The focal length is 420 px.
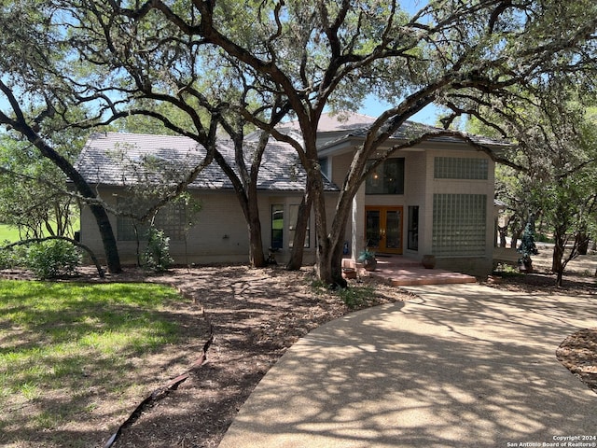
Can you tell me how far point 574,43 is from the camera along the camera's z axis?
7.22m

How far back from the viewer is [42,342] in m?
6.41

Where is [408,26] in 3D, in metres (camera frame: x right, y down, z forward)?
(2.55, -4.59, 9.86)

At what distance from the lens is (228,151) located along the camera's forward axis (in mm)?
18984

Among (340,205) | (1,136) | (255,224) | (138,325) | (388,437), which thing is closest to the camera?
(388,437)

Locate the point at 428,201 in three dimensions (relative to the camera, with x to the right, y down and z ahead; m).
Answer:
(4.79, -0.84, 15.59)

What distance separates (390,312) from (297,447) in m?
5.79

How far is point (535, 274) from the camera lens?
16.6m

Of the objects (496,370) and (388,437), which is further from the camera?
(496,370)

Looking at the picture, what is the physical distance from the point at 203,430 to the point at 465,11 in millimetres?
9596

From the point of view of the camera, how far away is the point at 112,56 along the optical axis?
1161 cm

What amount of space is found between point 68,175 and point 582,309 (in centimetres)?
1478

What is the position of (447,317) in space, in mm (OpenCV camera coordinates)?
(3051, 1922, 8688)

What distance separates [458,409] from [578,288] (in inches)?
447

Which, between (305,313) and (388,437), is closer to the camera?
(388,437)

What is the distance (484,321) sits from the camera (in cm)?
843

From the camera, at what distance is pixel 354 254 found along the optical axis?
1488 centimetres

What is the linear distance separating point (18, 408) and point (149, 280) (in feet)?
27.1

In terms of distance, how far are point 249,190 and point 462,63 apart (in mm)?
8115

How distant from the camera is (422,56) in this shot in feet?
37.6

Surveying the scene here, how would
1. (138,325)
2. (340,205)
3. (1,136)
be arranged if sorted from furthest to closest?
(1,136)
(340,205)
(138,325)

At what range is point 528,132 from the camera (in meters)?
11.3

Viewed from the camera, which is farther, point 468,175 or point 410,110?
point 468,175
